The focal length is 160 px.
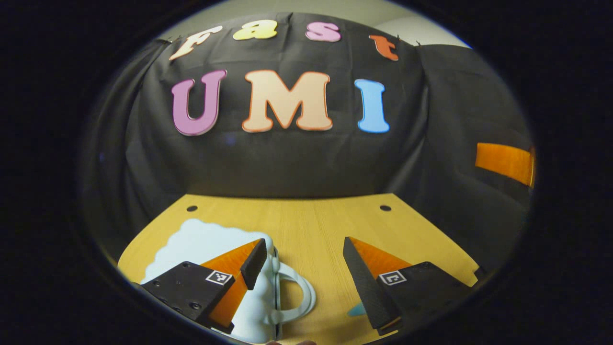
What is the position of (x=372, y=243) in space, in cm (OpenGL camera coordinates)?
(19.6, -22.4, -38.0)

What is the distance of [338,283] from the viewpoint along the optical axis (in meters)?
0.254

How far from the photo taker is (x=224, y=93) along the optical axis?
44.4 cm

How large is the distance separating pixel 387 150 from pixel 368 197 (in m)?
0.264

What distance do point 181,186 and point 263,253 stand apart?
30.24 inches

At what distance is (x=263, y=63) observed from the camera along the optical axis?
16.76 inches

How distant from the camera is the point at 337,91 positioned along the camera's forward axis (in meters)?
0.513

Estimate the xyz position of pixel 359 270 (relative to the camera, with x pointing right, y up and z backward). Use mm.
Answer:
(41, -80, -90)

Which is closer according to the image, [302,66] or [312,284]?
[312,284]

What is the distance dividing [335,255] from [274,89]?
0.640 m

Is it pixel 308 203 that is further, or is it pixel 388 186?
pixel 388 186

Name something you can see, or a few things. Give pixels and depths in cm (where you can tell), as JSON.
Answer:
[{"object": "wooden table", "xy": [311, 220], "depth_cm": 50.1}, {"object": "white suitcase", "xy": [201, 244]}, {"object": "orange strip", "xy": [503, 163]}]

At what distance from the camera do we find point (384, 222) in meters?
0.476

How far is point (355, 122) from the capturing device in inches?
22.32

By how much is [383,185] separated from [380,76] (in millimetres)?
622

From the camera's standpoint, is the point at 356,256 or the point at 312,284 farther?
the point at 312,284

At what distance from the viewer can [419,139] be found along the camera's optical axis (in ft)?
2.088

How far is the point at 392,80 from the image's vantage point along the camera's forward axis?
0.528 meters
